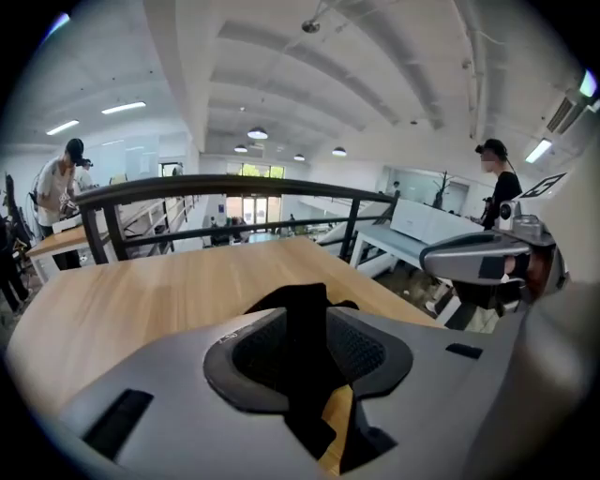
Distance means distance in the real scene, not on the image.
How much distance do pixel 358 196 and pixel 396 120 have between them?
5091mm

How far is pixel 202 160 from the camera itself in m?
4.759

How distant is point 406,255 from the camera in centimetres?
70.3

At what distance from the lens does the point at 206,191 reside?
47.2 cm

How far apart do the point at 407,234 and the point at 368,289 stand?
810 millimetres

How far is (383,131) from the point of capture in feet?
13.238

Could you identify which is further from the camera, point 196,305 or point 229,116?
point 229,116

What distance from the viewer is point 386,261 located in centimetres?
175.2

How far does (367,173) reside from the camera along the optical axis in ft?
16.967

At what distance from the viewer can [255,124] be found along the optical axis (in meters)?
4.397

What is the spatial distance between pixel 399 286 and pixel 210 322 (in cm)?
195.0

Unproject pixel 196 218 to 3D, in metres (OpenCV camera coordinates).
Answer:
(-2.500, -0.452, 2.805)

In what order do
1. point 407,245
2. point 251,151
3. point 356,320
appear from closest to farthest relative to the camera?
1. point 356,320
2. point 407,245
3. point 251,151

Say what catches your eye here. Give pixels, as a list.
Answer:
- bag (303, 297)

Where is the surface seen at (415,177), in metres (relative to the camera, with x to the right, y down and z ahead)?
(4.401, -2.413, 4.528)

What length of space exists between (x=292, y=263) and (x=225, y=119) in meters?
6.150

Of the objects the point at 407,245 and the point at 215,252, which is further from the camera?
the point at 407,245

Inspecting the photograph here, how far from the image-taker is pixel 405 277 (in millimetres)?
1747
